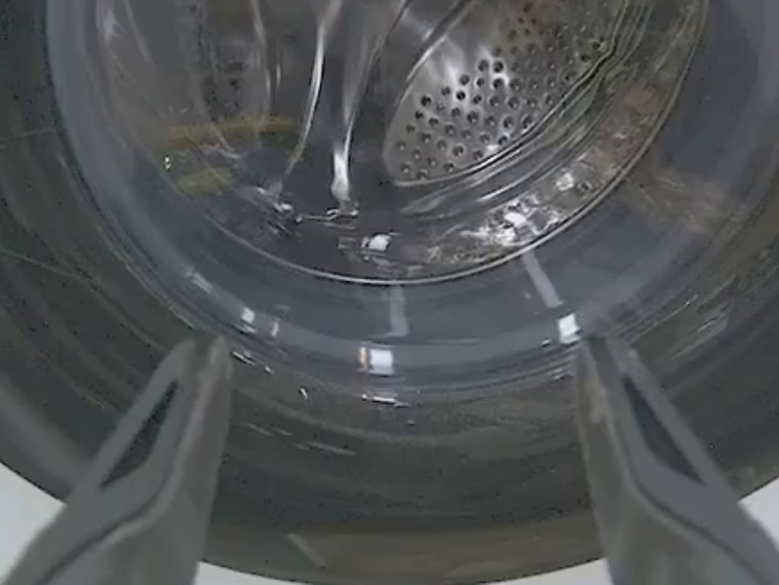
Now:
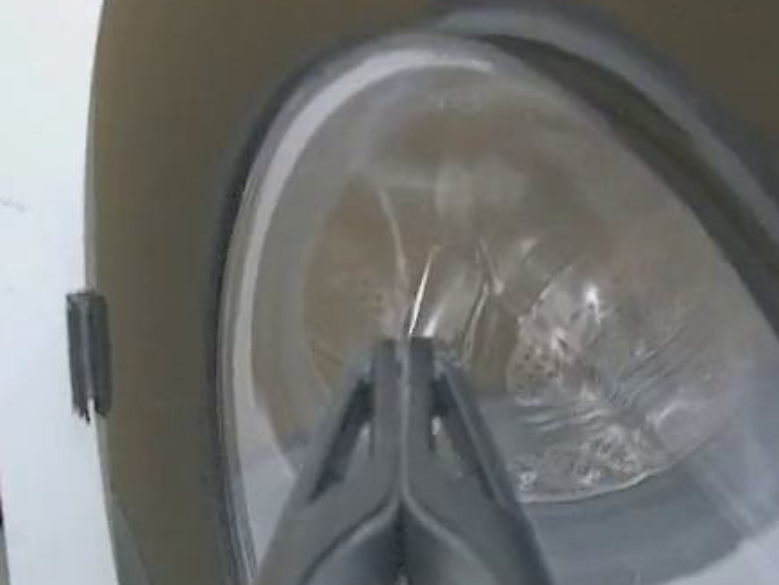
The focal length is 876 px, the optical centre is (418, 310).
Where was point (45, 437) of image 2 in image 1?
out of view
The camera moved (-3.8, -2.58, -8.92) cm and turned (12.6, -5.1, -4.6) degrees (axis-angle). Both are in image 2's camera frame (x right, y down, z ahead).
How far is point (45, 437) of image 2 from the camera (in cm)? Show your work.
Same point in image 1: out of view, so can't triangulate
Estimated depth ≈ 46.3 cm
